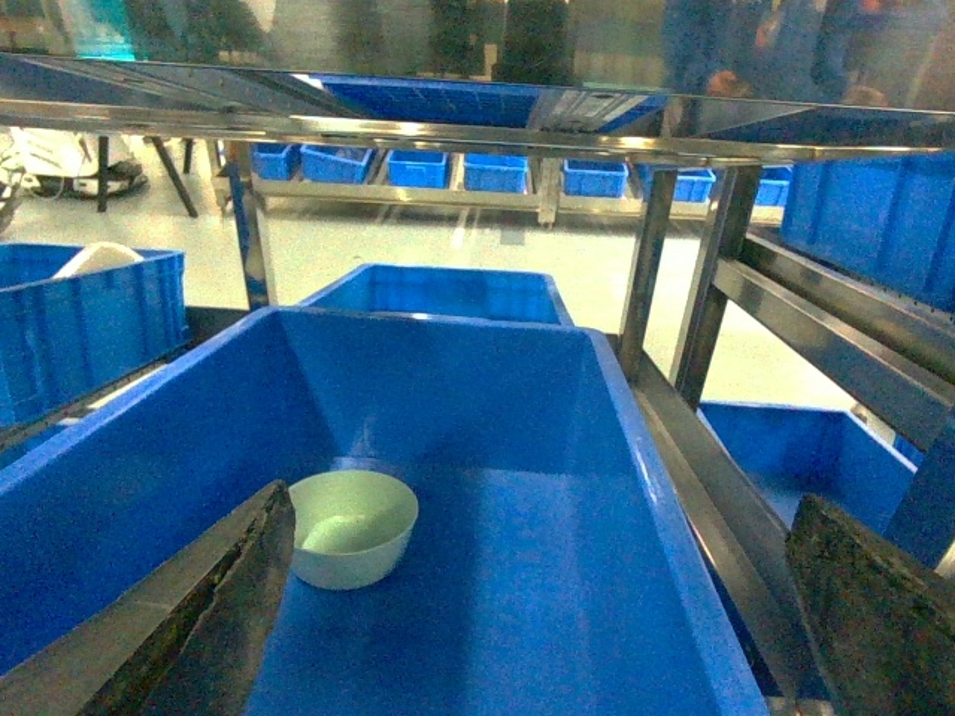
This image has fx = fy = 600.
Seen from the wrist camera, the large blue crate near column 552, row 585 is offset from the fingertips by 4 cm right.
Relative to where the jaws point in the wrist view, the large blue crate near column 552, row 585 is 33 cm down.
